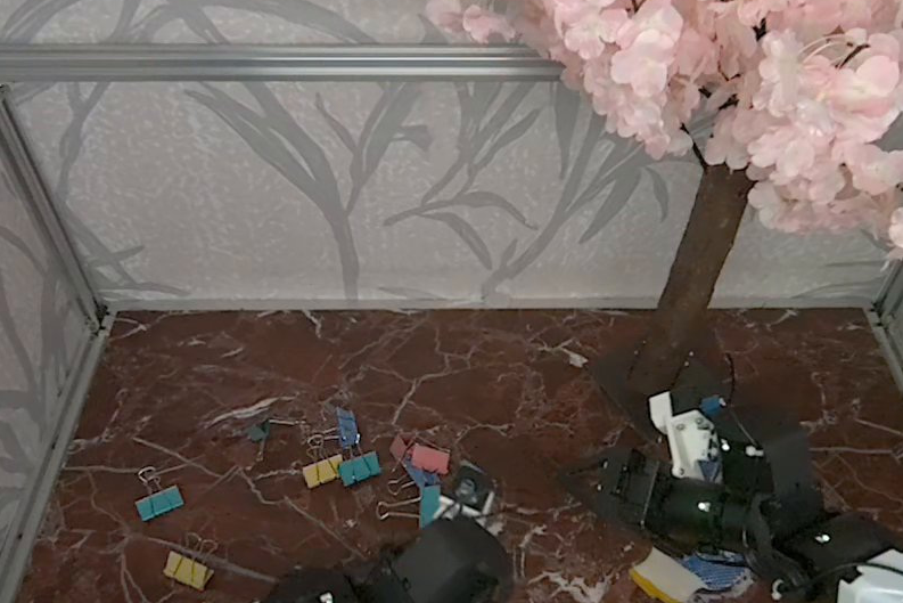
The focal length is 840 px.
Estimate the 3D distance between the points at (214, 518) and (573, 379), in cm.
50.3
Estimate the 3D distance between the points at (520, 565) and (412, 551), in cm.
42.2
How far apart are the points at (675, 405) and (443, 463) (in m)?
0.356
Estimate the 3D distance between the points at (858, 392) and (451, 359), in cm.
55.5
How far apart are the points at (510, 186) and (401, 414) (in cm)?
33.8
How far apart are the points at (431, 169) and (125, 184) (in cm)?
40.5
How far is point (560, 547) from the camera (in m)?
0.984
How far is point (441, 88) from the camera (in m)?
1.018
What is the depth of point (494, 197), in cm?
113.7
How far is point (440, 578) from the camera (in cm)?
55.3
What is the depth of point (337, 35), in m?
0.964
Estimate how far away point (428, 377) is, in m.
1.150
